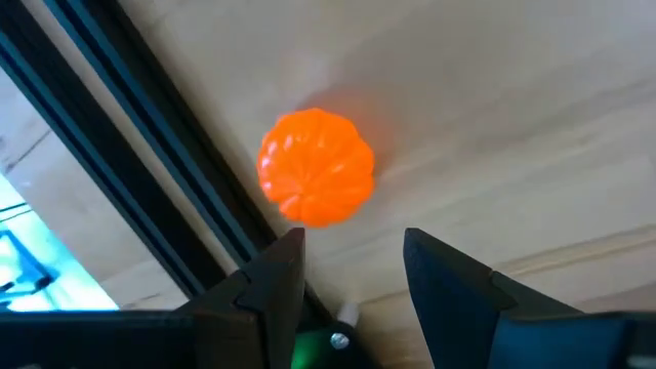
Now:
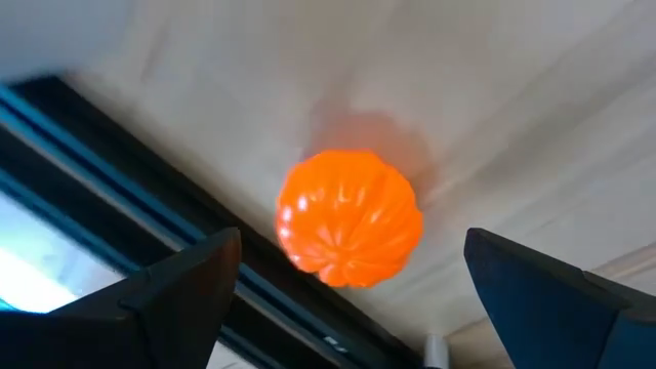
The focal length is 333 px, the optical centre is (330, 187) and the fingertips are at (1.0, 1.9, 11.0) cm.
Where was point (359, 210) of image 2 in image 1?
[330, 158]
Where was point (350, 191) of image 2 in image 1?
[327, 142]
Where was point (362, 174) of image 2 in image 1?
[339, 133]
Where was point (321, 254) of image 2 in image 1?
[290, 185]
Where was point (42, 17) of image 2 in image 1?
out of view
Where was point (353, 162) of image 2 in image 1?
[335, 123]
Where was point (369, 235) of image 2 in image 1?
[332, 180]
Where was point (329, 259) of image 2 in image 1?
[295, 191]
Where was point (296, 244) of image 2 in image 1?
[272, 172]
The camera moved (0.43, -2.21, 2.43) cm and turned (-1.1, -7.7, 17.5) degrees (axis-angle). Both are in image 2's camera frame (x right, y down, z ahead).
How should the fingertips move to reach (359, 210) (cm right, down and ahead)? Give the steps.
Match in image 1: (330, 158)
Lens distortion: small
Corrected for the turn = (330, 158) rotated by (1.1, 7.7, -17.5) degrees = (365, 146)
Parallax in y = 146 - 210 = -64 px
Pixels from centre = 146 - 187 = -41 px
Depth = (focal length * move down - pixels from centre * move ahead) / parallax = (333 * (-2.21) - (-41) * 2.43) / (-64) = (-735.93 - (-99.63)) / (-64) = -636.3 / (-64) = 9.9 cm
Right of the camera = (x - centre x) * depth / focal length = (359 - 330) * 9.9 / 333 = 0.9 cm
Down from the camera = (y - centre y) * depth / focal length = (210 - 187) * 9.9 / 333 = 0.7 cm
Offset = (right, down, depth) - fingertips = (0.9, 0.7, 9.9) - (1.0, 1.9, 11.0) = (-0.1, -1.2, -1.1) cm
Between the fingers? maybe
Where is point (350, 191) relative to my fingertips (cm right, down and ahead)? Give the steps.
Match in image 1: (327, 142)
Lens distortion: small
Corrected for the turn = (327, 142) rotated by (1.1, 7.7, -17.5) degrees = (357, 132)
Parallax in y = 132 - 191 = -59 px
Pixels from centre = 132 - 187 = -55 px
Depth = (focal length * move down - pixels from centre * move ahead) / parallax = (333 * (-2.21) - (-55) * 2.43) / (-59) = (-735.93 - (-133.65)) / (-59) = -602.28 / (-59) = 10.2 cm
Right of the camera = (x - centre x) * depth / focal length = (350 - 330) * 10.2 / 333 = 0.6 cm
Down from the camera = (y - centre y) * depth / focal length = (191 - 187) * 10.2 / 333 = 0.1 cm
Offset = (right, down, depth) - fingertips = (0.6, 0.1, 10.2) - (1.0, 1.9, 11.0) = (-0.4, -1.8, -0.8) cm
Between the fingers? no
